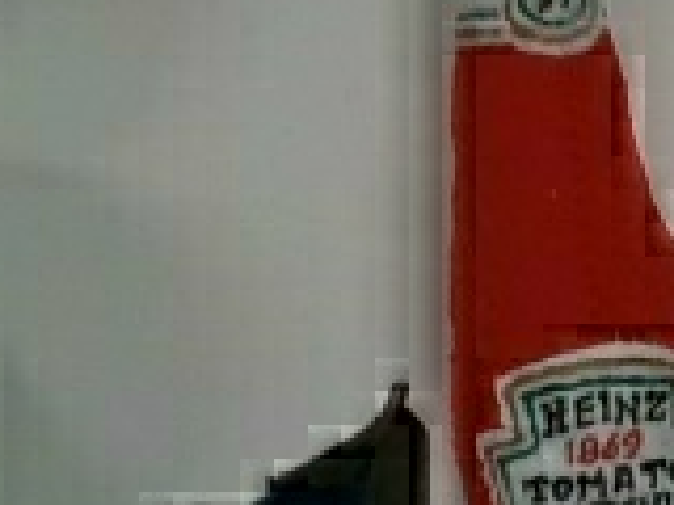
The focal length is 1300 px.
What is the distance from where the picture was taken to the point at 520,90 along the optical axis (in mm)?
317

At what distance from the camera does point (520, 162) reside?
0.315 m

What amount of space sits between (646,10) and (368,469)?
0.249 meters

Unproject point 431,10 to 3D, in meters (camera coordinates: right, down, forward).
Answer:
(0.026, -0.068, 0.360)

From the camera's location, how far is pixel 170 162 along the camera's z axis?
14.42 inches

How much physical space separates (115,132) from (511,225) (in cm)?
11.9

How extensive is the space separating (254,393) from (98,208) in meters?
0.067

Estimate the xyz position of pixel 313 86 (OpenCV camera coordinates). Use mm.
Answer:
(-6, -46, 363)

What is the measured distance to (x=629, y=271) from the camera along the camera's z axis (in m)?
0.311

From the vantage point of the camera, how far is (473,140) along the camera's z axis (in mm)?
319

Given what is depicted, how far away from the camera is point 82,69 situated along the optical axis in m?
0.368

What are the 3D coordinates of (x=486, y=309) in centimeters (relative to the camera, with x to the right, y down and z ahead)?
(3.6, 1.4, 31.2)

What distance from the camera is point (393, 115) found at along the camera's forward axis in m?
0.361

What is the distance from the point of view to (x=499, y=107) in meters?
0.318

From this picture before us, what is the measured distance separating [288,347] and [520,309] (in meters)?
0.076

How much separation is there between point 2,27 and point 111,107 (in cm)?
3.7

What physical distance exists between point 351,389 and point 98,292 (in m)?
0.074

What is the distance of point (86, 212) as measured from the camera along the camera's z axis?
0.367m
